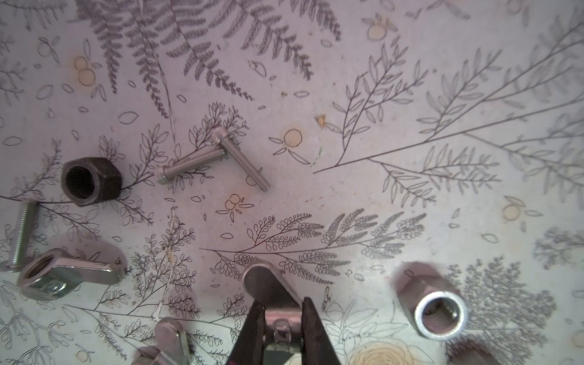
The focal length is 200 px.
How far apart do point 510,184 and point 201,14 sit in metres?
0.16

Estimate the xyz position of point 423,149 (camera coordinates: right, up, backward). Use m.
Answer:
(0.064, 0.017, -0.095)

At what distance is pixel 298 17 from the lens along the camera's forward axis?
0.09 metres

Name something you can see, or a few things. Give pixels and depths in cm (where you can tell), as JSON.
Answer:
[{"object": "silver cap nut", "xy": [439, 311], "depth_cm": 9.4}, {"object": "silver wing nut", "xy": [268, 284]}]

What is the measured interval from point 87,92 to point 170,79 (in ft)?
0.14

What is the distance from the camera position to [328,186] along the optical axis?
10.0 cm

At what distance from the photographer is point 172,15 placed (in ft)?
0.31

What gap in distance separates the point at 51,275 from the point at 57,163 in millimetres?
53

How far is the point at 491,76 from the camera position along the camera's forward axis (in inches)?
3.50

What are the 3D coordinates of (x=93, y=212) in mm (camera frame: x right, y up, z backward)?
(-104, -12, -110)

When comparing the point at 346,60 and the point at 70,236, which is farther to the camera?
the point at 70,236

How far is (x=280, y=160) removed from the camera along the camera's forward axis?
10.0 cm

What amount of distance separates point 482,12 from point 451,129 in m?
0.04

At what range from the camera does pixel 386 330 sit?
0.11 meters

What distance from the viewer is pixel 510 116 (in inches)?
3.56

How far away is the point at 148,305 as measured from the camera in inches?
4.52
